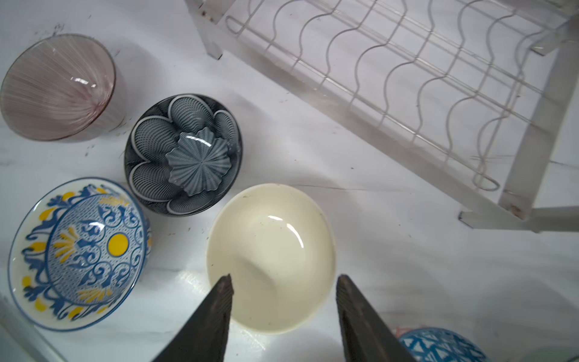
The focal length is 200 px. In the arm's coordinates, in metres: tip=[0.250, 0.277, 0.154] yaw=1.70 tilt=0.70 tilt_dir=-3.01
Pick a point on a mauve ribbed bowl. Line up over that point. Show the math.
Mauve ribbed bowl: at (63, 86)
Where the gripper would land: (279, 249)
Gap right in the picture ≈ -0.259 m
Gap up in the picture ≈ 0.176 m
Picture right, in the arm's axes = (cos(yaw), sin(yaw)) = (cos(1.70), sin(1.70)) = (-0.129, 0.992)
Picture up, in the arm's axes = (-sin(yaw), cos(yaw)) = (-0.992, -0.129)
Move = gap right · picture right + gap up · picture up = -0.259 · (-0.129, 0.992) + 0.176 · (-0.992, -0.129) = (-0.141, -0.280) m
New position = tip + move = (0.250, 0.277) + (-0.141, -0.280) = (0.109, -0.003) m
Distance to move = √((-0.141)² + (-0.280)²) = 0.313 m
Lined up to begin with (within 0.02 m)? 0.313 ≥ 0.02, so no
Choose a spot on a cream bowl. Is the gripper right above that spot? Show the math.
Cream bowl: at (270, 245)
Where the gripper would land: (279, 249)
Gap right in the picture ≈ -0.011 m
Gap up in the picture ≈ 0.003 m
Picture right, in the arm's axes = (cos(yaw), sin(yaw)) = (cos(1.70), sin(1.70)) = (-0.129, 0.992)
Picture up, in the arm's axes = (-sin(yaw), cos(yaw)) = (-0.992, -0.129)
Move = gap right · picture right + gap up · picture up = -0.011 · (-0.129, 0.992) + 0.003 · (-0.992, -0.129) = (-0.002, -0.011) m
New position = tip + move = (0.250, 0.277) + (-0.002, -0.011) = (0.248, 0.266) m
Distance to move = √((-0.002)² + (-0.011)²) = 0.011 m
Lined up (within 0.02 m)? 0.011 < 0.02, so yes
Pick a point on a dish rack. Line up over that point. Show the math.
Dish rack: at (447, 80)
Where the gripper would land: (279, 249)
Gap right in the picture ≈ 0.227 m
Gap up in the picture ≈ 0.201 m
Picture right, in the arm's axes = (cos(yaw), sin(yaw)) = (cos(1.70), sin(1.70)) = (-0.129, 0.992)
Picture up, in the arm's axes = (-sin(yaw), cos(yaw)) = (-0.992, -0.129)
Move = gap right · picture right + gap up · picture up = 0.227 · (-0.129, 0.992) + 0.201 · (-0.992, -0.129) = (-0.229, 0.199) m
New position = tip + move = (0.250, 0.277) + (-0.229, 0.199) = (0.021, 0.476) m
Distance to move = √((-0.229)² + 0.199²) = 0.303 m
Lined up to begin with (within 0.02 m)? 0.303 ≥ 0.02, so no
